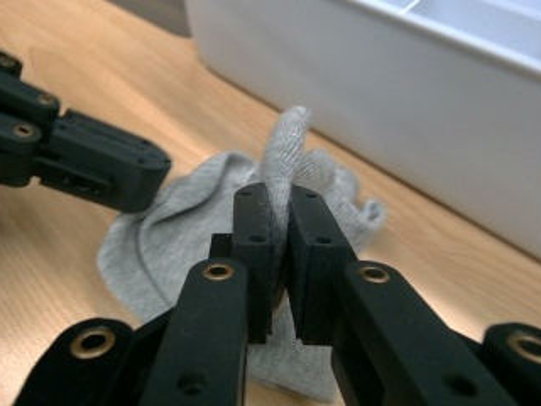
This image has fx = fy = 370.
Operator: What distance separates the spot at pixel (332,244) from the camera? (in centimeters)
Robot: I'd estimate 7.3 centimeters.
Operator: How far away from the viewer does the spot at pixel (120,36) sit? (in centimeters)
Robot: It's roughly 24.7 centimeters from the lens.
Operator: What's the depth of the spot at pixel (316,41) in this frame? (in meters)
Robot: 0.159 meters or so.
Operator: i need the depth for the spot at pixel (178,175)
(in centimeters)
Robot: Close to 18.4 centimeters.
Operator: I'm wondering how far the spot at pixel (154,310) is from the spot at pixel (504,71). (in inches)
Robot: I'd say 5.7 inches.
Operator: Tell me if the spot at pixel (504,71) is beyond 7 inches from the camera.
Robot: No
